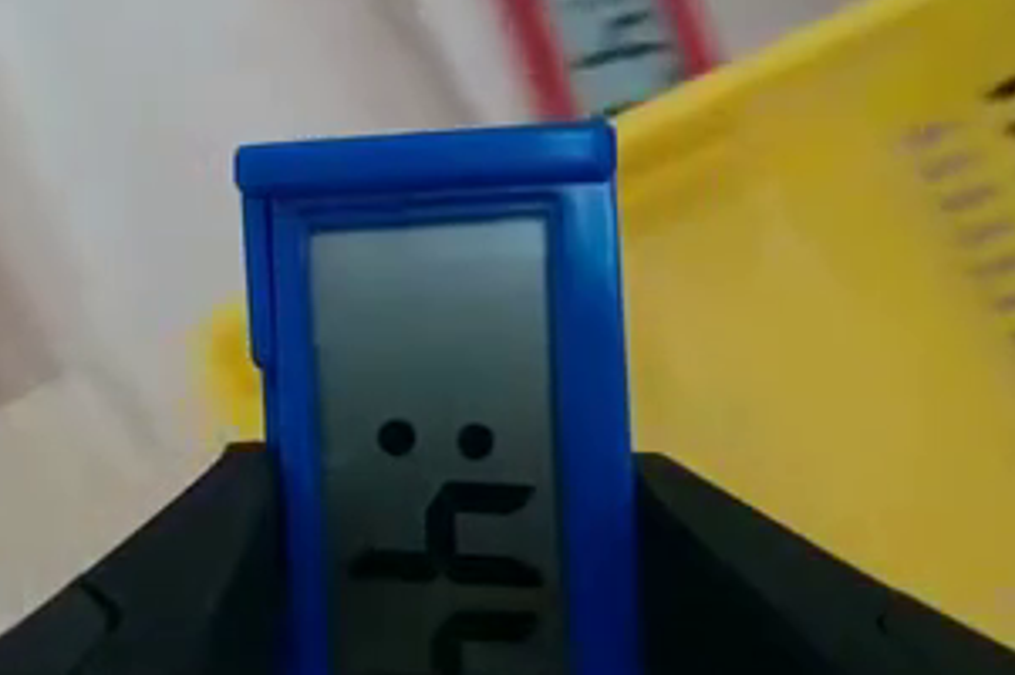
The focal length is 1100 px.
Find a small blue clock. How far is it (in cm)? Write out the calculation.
Pixel: (426, 237)
Endpoints: (285, 494), (632, 474)
Apparent size = √((632 - 285)² + (494 - 474)²) = 348 px
True size ≈ 3.0 cm
Distance = focal length · true size / apparent size = 1100 · 3.0 / 348 = 9.5 cm
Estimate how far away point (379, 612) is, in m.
0.10
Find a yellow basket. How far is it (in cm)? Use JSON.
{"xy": [979, 359], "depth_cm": 21.4}
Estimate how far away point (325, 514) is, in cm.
9.7
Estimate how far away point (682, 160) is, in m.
0.19
